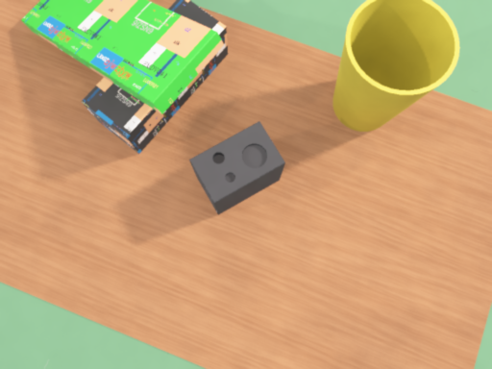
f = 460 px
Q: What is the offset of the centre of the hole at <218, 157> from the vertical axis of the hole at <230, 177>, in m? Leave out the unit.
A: 0.018
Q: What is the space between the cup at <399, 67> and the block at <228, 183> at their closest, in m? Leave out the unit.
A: 0.069
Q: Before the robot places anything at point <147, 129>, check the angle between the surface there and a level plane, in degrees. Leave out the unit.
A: 90
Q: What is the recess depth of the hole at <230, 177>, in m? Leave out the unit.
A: 0.003
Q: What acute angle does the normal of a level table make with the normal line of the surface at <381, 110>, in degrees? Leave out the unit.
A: 84
